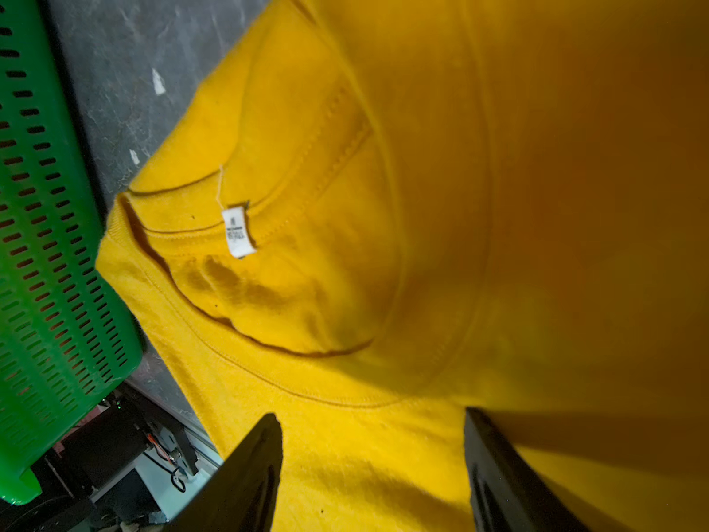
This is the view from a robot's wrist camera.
> Is it the case that the surface at (x=20, y=364) is closer to the camera than the surface at (x=633, y=455)?
A: Yes
B: No
B
> need distance the surface at (x=95, y=425) to the surface at (x=277, y=178)
A: 39.2 cm
B: 24.0 cm
A
> I want to know how far the surface at (x=215, y=60) is from the surface at (x=633, y=455).
A: 32.4 cm
B: 15.3 cm
B
> What's the distance from my viewpoint to the surface at (x=215, y=60)?
A: 9.8 cm
B: 6.2 cm
C: 15.5 cm
A
> What distance is the surface at (x=19, y=493) from the camera at?
A: 25.4 cm
B: 14.7 cm
A
> What's the distance from my viewpoint to the surface at (x=95, y=425)?
A: 9.1 cm
B: 32.9 cm
C: 17.3 cm
B
> The surface at (x=53, y=388) and the surface at (x=277, y=178): which of them is farther from the lens?
A: the surface at (x=53, y=388)
B: the surface at (x=277, y=178)
A
